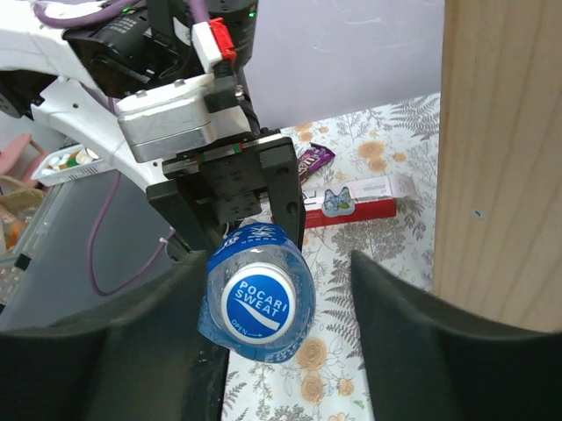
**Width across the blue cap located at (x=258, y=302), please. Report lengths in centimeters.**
3.1 cm

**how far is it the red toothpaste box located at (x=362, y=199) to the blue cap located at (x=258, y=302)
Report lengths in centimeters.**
38.7 cm

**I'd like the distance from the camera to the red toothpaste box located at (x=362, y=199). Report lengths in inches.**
19.9 in

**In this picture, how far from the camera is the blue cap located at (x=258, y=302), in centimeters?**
14.4 cm

